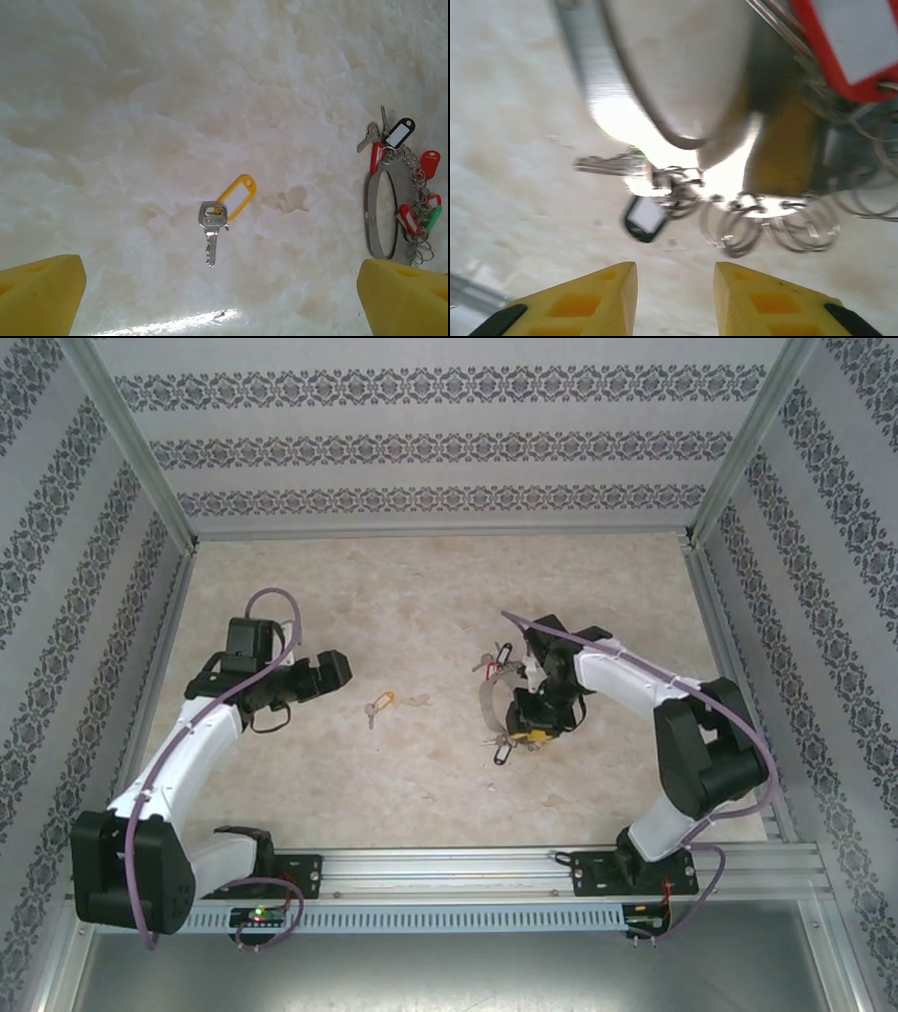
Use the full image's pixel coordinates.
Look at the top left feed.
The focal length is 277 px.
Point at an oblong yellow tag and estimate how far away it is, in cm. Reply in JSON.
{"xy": [237, 196], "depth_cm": 24.7}
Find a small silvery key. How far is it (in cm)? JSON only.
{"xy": [212, 227], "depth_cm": 23.4}
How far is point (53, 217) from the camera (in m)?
0.179
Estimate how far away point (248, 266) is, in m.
0.251
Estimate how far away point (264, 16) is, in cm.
27.1
